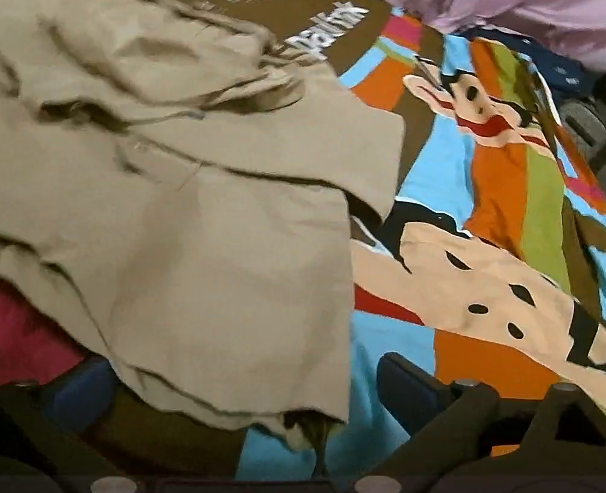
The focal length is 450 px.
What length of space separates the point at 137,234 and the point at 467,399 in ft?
0.586

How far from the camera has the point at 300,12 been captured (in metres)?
0.749

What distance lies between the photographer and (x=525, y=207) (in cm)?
50.0

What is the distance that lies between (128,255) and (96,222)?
0.026 metres

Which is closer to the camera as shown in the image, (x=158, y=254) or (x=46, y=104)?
(x=158, y=254)

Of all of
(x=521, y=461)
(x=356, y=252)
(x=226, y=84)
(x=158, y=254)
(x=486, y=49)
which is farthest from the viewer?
(x=486, y=49)

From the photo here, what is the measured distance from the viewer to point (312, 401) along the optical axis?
0.569 feet

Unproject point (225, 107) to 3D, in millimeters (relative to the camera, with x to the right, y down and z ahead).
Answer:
(-68, -127, 391)

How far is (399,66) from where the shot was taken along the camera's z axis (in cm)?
76.0

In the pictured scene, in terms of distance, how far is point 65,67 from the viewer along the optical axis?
32.1 centimetres

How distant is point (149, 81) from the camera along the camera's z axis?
33.7 cm

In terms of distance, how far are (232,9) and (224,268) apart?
57.5 cm

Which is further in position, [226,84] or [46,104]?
[226,84]

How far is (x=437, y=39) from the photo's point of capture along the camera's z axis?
1013mm

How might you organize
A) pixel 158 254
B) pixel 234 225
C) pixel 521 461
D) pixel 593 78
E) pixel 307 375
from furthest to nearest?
pixel 593 78 → pixel 234 225 → pixel 158 254 → pixel 307 375 → pixel 521 461

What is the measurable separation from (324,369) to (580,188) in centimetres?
62.4

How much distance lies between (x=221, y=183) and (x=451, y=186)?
1.033 ft

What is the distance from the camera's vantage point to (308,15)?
2.492 ft

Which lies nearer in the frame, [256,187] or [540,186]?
[256,187]

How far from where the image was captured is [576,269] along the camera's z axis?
18.76 inches

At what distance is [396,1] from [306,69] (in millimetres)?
921

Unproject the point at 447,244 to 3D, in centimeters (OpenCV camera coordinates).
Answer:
(13.2, -0.2, 39.7)

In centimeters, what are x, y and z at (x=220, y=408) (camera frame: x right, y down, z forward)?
(-3.1, 6.3, 16.4)
